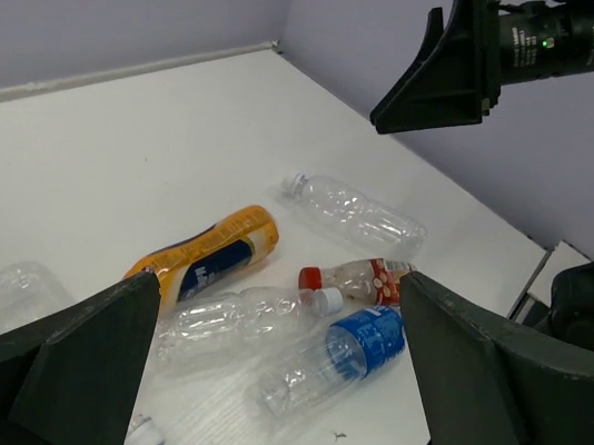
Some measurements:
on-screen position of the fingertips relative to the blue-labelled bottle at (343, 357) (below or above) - above
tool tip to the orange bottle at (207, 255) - 32 centimeters
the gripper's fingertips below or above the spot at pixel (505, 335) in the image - above
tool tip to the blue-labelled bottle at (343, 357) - 35 centimeters
